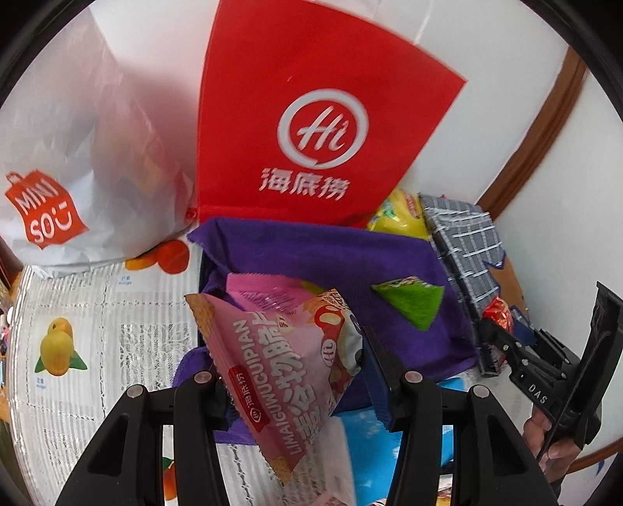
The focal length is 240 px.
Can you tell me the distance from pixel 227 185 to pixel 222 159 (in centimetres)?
3.2

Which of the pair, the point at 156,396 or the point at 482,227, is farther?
the point at 482,227

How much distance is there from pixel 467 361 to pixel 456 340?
0.037 m

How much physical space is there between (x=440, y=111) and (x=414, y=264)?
0.749 feet

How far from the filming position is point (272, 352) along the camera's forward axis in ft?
0.254

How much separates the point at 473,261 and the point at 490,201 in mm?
279

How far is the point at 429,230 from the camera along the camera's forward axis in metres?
0.374

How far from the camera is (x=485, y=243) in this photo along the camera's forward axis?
41.1 centimetres

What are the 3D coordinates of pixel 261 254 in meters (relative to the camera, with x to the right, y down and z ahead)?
(-0.054, -0.019, 0.277)

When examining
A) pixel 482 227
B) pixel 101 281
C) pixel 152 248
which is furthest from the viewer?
pixel 482 227

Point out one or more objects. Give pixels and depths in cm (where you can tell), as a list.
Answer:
- purple cloth-lined bin (312, 249): 30.0 cm
- pink triangular snack packet (273, 374): 7.4 cm
- green triangular packet (413, 300): 26.7 cm
- fruit-print table cover (78, 311)
- white plastic shopping bag (78, 156)

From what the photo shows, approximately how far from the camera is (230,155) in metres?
0.194

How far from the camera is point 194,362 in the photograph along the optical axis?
0.519 feet

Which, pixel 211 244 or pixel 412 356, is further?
pixel 412 356

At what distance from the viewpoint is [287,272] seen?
27.7cm

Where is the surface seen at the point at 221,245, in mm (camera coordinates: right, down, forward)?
(-93, -27, 249)

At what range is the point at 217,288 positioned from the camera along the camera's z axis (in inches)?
8.10

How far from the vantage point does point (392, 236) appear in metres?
0.331
